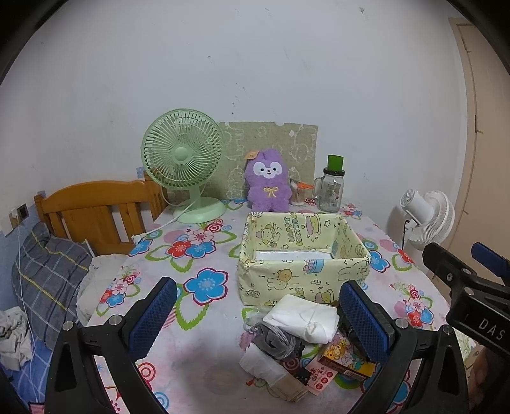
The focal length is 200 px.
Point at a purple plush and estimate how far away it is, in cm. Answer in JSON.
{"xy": [266, 174], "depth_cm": 58.7}
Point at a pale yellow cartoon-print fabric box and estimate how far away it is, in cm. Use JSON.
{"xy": [314, 279], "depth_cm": 26.0}
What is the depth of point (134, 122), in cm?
54.8
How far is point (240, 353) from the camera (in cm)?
22.2
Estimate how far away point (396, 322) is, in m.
0.06
